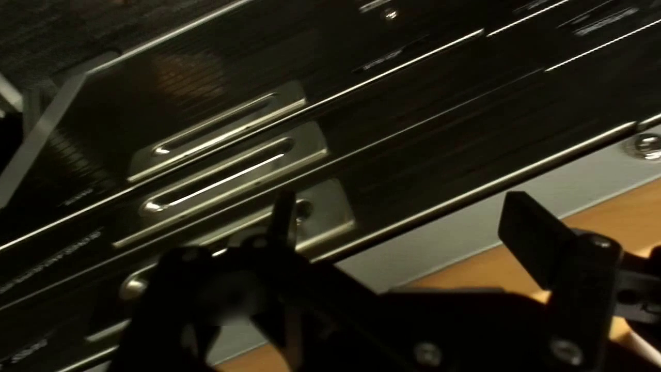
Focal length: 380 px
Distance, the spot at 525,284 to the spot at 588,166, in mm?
89 mm.
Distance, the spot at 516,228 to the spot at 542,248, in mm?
18 mm.
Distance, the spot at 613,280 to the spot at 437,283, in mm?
138 mm.
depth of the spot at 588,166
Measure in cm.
23.7 cm.
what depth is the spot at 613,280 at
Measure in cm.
9.1 cm.
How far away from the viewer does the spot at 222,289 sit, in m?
0.111 m.
